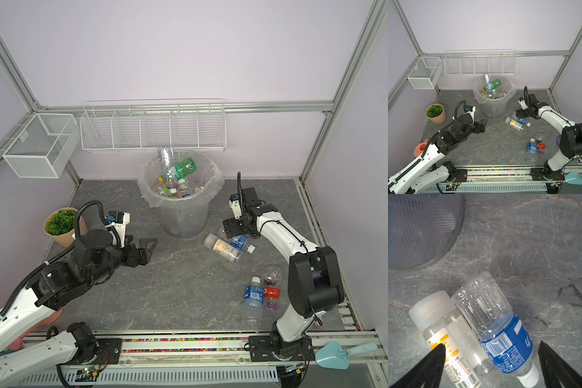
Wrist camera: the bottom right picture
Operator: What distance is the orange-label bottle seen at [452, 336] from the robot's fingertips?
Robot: 2.8 in
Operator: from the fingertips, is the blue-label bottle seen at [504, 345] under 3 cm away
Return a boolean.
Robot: False
